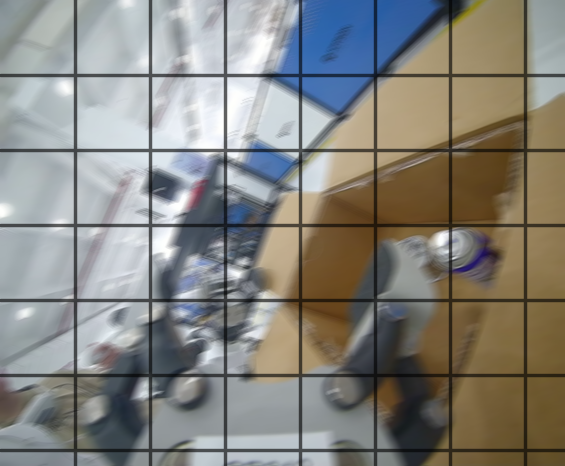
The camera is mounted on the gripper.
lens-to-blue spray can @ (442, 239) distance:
21 cm.
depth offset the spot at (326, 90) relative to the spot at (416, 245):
215 cm.
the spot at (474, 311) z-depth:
24 cm.
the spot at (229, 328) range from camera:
42 cm.
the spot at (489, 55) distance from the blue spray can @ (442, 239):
16 cm.
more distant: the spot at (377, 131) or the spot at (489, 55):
The spot at (377, 131).
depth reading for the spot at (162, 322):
8 cm.
